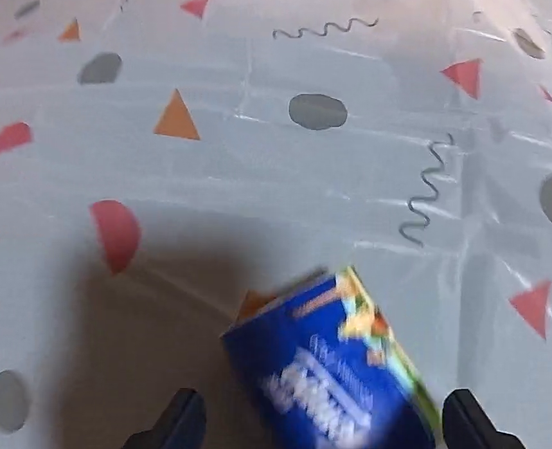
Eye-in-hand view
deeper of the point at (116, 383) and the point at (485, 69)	The point at (485, 69).
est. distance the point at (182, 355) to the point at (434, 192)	137 millimetres.
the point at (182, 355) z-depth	148 millimetres.
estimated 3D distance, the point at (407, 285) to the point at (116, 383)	129 millimetres.
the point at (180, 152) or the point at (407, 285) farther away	The point at (180, 152).
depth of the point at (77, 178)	186 millimetres.
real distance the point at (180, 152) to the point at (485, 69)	176 millimetres.
